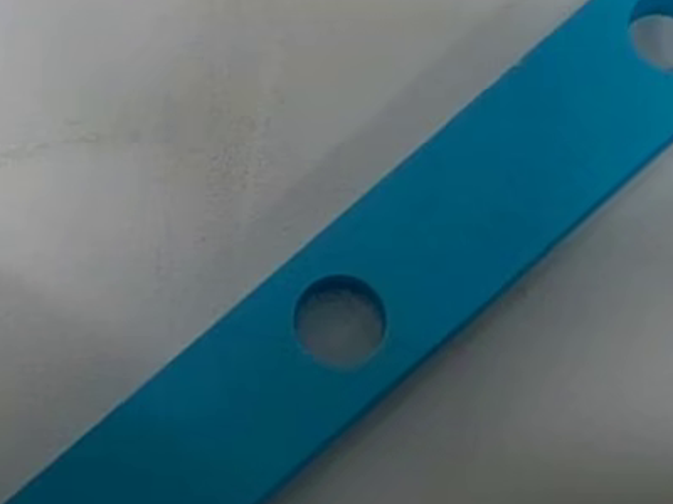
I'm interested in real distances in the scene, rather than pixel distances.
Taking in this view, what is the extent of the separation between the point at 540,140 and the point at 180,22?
1.70 inches

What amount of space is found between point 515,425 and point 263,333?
0.029 m

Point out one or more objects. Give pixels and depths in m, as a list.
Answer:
- loose blue strip [332, 336]: 0.116 m

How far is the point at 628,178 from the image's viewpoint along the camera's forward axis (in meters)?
0.118

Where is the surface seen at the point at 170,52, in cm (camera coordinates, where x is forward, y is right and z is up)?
(12.7, -1.9, 2.3)

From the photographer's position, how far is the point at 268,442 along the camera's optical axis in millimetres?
109

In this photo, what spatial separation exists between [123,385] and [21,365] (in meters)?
0.012

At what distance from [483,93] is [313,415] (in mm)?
38

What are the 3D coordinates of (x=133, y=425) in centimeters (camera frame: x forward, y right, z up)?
(10.8, -2.1, -1.8)

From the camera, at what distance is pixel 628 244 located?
0.405 feet

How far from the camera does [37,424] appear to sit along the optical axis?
0.381 feet

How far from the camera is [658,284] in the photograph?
0.402ft

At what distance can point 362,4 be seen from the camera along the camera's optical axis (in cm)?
12.9

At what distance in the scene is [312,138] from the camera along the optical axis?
4.92 inches

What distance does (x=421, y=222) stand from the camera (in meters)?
0.114
